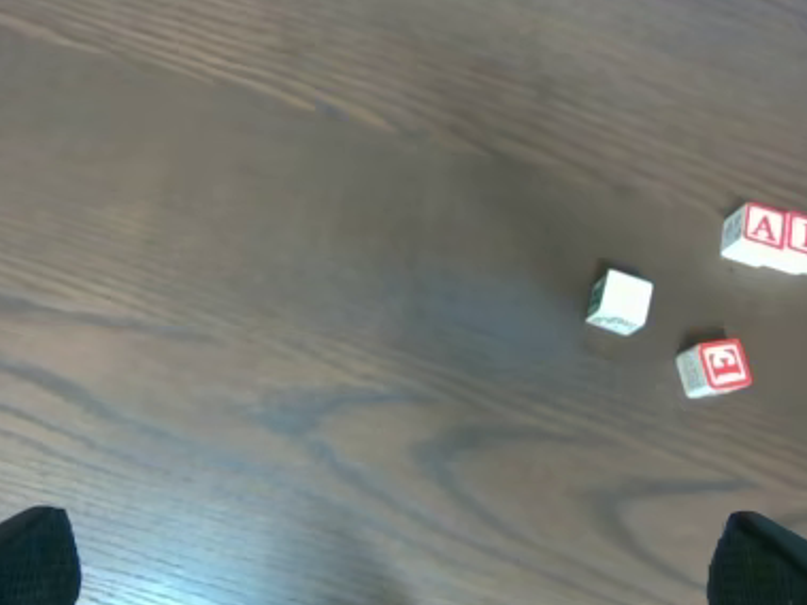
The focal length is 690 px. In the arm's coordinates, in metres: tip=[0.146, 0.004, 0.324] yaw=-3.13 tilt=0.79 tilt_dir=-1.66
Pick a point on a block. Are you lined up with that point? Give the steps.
Block: at (712, 363)
Where the gripper would land, going straight down: (328, 536)
Error right in the picture ≈ 0.237 m
Error up in the picture ≈ 0.104 m
Picture right, in the arm's axes = (cos(yaw), sin(yaw)) = (cos(-3.13), sin(-3.13)) = (-1.000, -0.012)
Picture up, in the arm's axes = (-sin(yaw), cos(yaw)) = (0.012, -1.000)
Move = error right × picture right + error up × picture up = 0.237 × (-1.000, -0.012) + 0.104 × (0.012, -1.000) = (-0.236, -0.107) m
New position = tip + move = (0.146, 0.004) + (-0.236, -0.107) = (-0.090, -0.103) m
Length of the move = √((-0.236)² + (-0.107)²) = 0.259 m
Lined up (within 0.02 m)? 0.259 ≥ 0.02, so no
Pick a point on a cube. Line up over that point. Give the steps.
Cube: at (622, 292)
Where the gripper would land, going straight down: (328, 536)
Error right in the picture ≈ 0.183 m
Error up in the picture ≈ 0.149 m
Picture right, in the arm's axes = (cos(yaw), sin(yaw)) = (cos(-3.13), sin(-3.13)) = (-1.000, -0.012)
Picture up, in the arm's axes = (-sin(yaw), cos(yaw)) = (0.012, -1.000)
Move = error right × picture right + error up × picture up = 0.183 × (-1.000, -0.012) + 0.149 × (0.012, -1.000) = (-0.181, -0.151) m
New position = tip + move = (0.146, 0.004) + (-0.181, -0.151) = (-0.035, -0.147) m
Length of the move = √((-0.181)² + (-0.151)²) = 0.236 m
Already lined up (within 0.02 m)? 0.236 ≥ 0.02, so no
